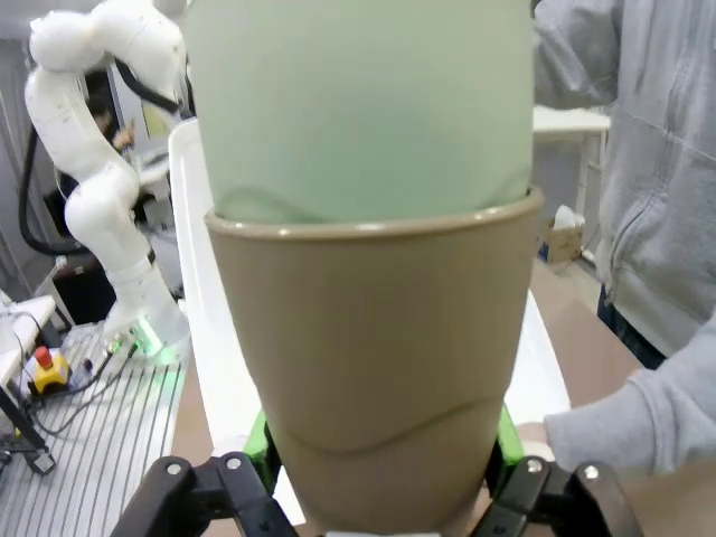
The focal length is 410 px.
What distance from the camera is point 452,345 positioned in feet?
0.232

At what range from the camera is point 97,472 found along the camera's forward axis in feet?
1.766

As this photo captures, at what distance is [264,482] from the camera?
0.334 feet

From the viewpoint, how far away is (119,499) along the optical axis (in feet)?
1.630

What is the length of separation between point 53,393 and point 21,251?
12.783 ft

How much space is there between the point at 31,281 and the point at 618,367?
15.879ft

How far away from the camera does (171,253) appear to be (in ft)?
7.439

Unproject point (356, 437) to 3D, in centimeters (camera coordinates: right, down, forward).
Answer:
(-0.1, 3.4, 8.1)

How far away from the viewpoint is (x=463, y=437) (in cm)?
8.5

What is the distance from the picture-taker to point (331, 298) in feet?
0.214

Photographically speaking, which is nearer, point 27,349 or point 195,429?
point 195,429

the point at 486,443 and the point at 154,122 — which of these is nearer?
the point at 486,443

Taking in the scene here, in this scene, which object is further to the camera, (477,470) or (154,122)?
(154,122)

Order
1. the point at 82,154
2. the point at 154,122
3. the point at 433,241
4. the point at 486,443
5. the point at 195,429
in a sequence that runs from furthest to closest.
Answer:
the point at 154,122 > the point at 82,154 > the point at 195,429 > the point at 486,443 > the point at 433,241

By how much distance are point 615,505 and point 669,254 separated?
1.548 ft

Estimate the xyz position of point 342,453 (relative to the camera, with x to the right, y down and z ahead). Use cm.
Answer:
(-0.4, 3.9, 8.4)

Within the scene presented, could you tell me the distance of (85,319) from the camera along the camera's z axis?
1.992 m

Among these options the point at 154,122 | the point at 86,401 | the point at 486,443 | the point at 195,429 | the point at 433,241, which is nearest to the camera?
the point at 433,241

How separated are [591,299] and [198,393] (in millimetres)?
2151

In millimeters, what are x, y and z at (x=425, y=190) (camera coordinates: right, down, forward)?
(10, -14, 61)

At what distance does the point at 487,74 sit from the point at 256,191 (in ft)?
0.139

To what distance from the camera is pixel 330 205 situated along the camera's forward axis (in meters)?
0.062

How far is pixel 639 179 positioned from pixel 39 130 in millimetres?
966
